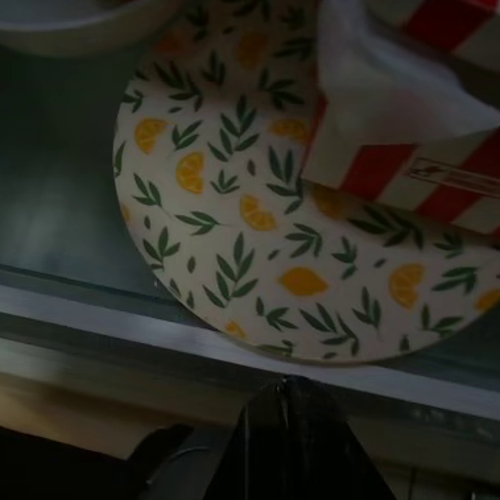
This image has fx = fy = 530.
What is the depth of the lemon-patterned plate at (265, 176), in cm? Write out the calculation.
Real size ≈ 14.5 cm
Endpoints: (157, 45), (410, 350)
Size in pixels = √((410 − 157)² + (350 − 45)²) = 396 px
Distance = focal length × real size ÷ size in pixels = 530 × 14.5 ÷ 396 = 19.4 cm
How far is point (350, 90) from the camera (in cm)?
12.6
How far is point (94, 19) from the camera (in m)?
0.163
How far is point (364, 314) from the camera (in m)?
0.176
